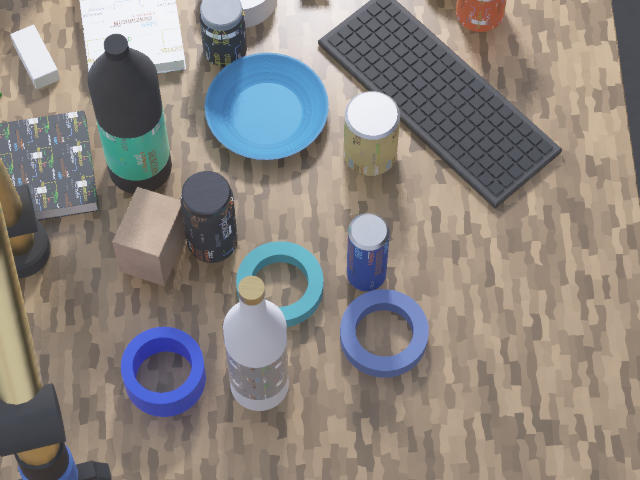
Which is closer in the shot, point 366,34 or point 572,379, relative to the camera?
point 572,379

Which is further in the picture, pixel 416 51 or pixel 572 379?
pixel 416 51

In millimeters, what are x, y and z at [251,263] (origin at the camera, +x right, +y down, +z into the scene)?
(-91, 31, 2242)

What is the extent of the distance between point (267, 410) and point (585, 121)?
614mm

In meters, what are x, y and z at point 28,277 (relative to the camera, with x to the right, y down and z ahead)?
(-0.390, 0.050, 2.259)

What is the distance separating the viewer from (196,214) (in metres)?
2.144

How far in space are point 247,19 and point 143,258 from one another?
1.390ft

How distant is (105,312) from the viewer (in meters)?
2.237

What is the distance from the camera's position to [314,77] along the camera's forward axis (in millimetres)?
2369

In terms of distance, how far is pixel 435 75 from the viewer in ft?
7.801

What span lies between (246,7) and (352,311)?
481 mm

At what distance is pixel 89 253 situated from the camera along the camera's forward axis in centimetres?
227.5

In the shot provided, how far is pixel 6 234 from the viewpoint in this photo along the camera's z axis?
175.9cm

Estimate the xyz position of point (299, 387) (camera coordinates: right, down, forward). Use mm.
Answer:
(-27, 191, 2191)

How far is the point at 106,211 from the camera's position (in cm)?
230.3

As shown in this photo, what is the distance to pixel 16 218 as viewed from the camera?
2131mm

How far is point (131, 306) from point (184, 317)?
0.073 m

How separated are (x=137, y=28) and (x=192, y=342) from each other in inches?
19.71

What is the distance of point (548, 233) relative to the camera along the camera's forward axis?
2288mm

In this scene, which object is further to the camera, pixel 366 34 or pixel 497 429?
pixel 366 34

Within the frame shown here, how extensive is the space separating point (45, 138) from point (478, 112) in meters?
0.600
